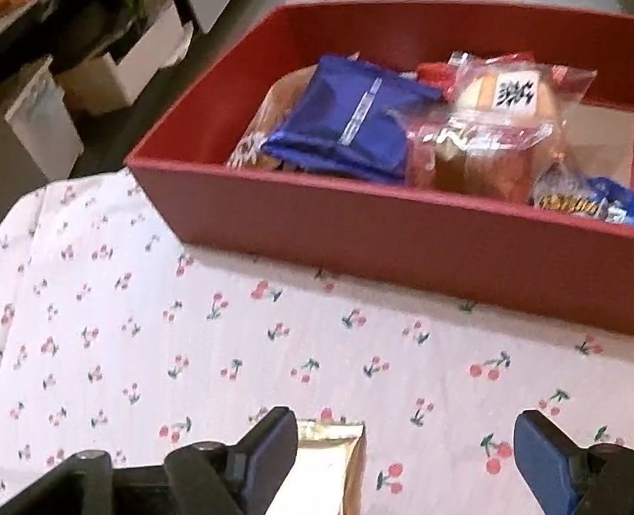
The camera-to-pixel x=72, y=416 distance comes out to 11.0in.
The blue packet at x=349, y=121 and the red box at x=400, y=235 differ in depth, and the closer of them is the red box.
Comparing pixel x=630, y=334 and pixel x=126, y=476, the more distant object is pixel x=630, y=334.
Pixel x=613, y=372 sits 8.1in from the camera.
